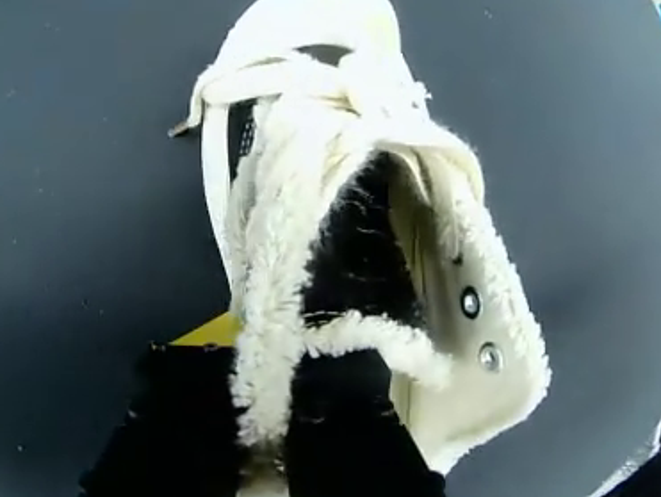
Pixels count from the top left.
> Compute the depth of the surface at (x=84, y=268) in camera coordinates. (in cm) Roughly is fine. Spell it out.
fifteen centimetres
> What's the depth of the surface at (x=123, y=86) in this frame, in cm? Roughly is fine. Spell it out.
sixteen centimetres
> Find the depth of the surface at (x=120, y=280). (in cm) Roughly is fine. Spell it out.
sixteen centimetres
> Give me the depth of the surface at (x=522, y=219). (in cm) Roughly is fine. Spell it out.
twenty-one centimetres
